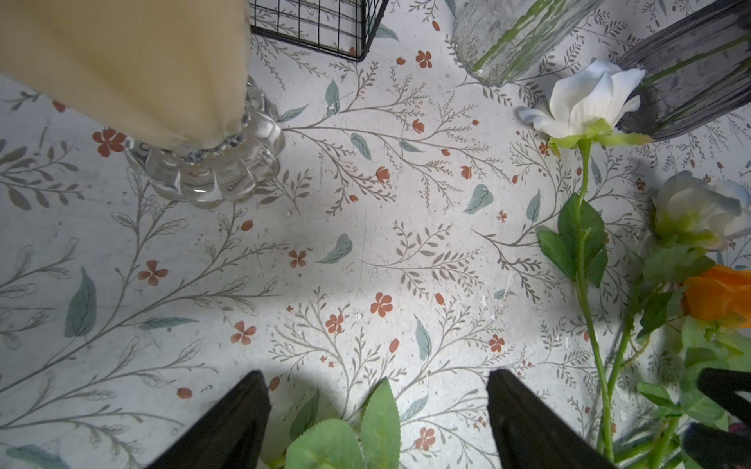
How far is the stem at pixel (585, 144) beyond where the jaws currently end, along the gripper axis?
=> 18.3 centimetres.
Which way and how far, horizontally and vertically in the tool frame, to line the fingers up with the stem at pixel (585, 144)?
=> Right by 18.9 centimetres, up by 4.9 centimetres.
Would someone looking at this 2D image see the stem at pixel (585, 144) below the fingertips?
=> No.
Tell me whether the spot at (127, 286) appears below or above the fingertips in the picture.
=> Above.
